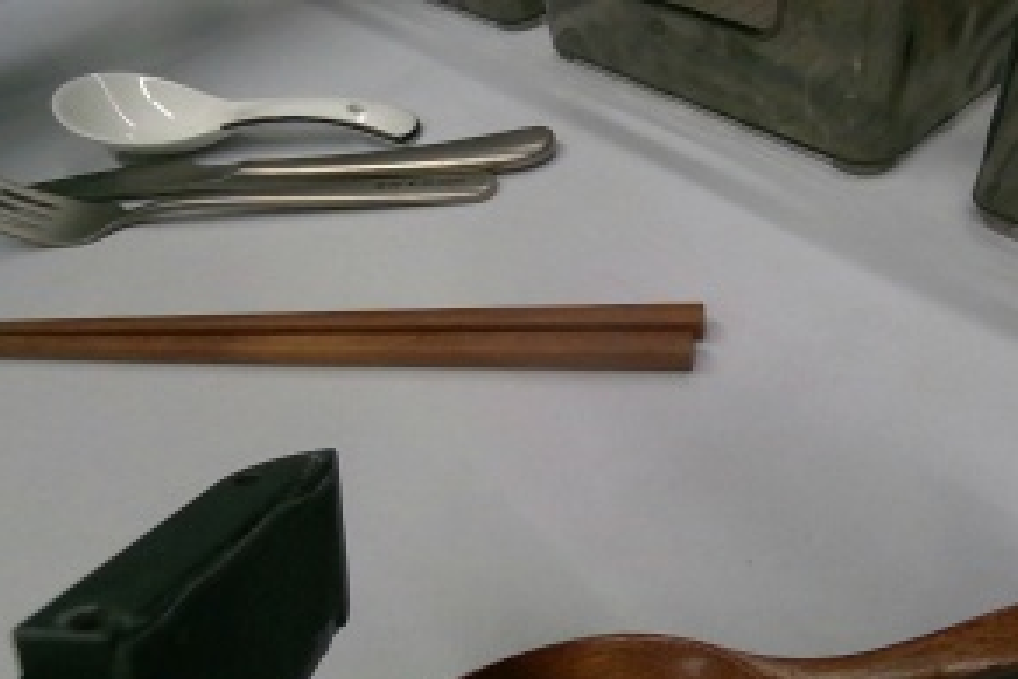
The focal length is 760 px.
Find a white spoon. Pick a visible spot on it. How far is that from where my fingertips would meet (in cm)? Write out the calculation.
Where the fingertips would meet: at (684, 479), depth ≈ 11.2 cm
White spoon: at (134, 113), depth ≈ 27.3 cm
Forward = object depth - fingertip depth = 27.3 - 11.2 = 16.1 cm
Right of the fingertips ≈ -18.6 cm
Down from the fingertips ≈ -12.0 cm
Straight-line distance = √(forward² + right² + down²) = √(16.1² + (-18.6)² + (-12.0)²) = 27.4 cm
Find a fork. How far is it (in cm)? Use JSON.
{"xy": [50, 218], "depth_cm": 25.4}
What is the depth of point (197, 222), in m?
0.24
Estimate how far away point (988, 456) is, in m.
0.15
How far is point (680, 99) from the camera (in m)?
0.25
